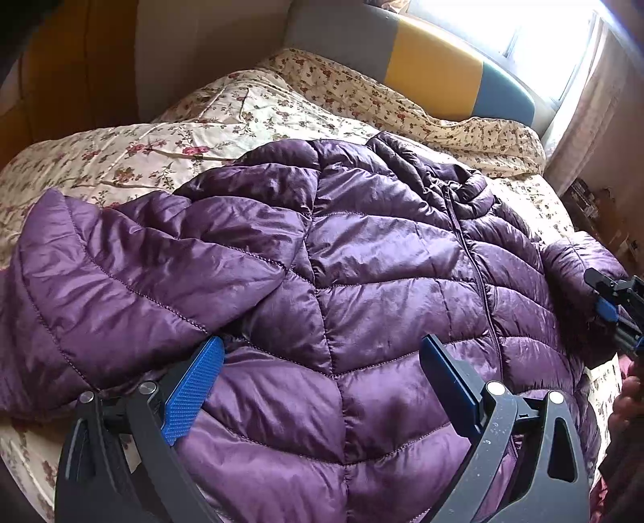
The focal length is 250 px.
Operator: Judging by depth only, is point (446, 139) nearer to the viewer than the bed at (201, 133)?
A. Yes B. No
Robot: B.
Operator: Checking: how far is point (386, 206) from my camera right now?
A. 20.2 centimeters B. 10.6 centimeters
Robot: A.
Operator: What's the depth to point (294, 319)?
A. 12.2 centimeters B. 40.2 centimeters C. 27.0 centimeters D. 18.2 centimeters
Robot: A.
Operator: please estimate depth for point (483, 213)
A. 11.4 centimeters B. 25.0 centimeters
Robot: B.
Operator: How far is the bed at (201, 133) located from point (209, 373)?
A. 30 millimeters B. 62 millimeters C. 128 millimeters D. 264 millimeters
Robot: D.
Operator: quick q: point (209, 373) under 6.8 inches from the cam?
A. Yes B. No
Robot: A.
